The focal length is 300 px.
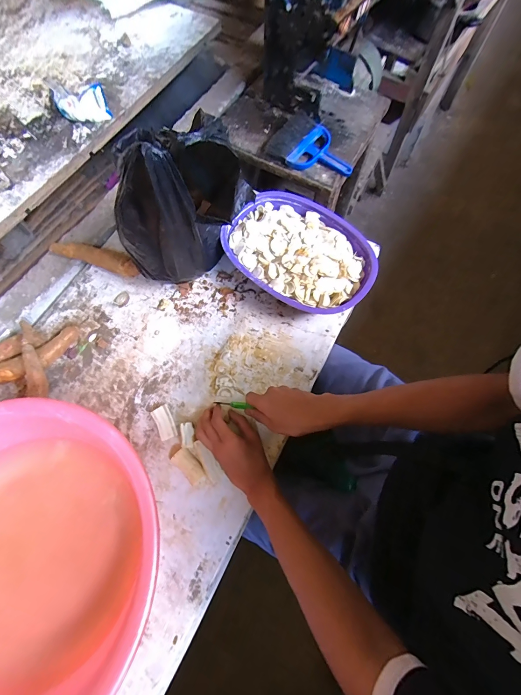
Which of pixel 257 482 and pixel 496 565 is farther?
pixel 257 482

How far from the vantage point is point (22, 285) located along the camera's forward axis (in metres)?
0.624

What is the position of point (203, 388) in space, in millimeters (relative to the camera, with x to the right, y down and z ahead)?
(-105, 75, 551)

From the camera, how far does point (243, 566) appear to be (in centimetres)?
105.1

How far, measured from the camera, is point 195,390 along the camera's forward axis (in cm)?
55.0

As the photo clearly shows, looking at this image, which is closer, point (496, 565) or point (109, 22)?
point (496, 565)

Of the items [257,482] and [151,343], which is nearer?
[257,482]

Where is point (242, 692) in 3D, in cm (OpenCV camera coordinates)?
(-5.1, 100.9, 87.4)

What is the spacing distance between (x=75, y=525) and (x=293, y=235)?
2.054 ft

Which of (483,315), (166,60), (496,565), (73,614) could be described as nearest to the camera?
(496,565)

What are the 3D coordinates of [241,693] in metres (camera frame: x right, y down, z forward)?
(-0.057, 1.010, 0.872)

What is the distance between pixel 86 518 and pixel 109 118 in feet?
2.972

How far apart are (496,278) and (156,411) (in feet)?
5.165

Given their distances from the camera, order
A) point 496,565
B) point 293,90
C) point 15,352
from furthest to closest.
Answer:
point 293,90
point 15,352
point 496,565

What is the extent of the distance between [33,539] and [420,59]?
5.185 ft

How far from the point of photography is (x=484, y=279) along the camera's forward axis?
137.9cm

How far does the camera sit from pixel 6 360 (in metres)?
0.546

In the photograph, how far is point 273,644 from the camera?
94.9cm

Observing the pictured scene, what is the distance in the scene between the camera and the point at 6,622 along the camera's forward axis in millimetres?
419

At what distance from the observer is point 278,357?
0.570 m

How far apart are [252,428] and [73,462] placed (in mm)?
303

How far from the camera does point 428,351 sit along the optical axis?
1.205m

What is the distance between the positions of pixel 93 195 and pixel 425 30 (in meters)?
1.488
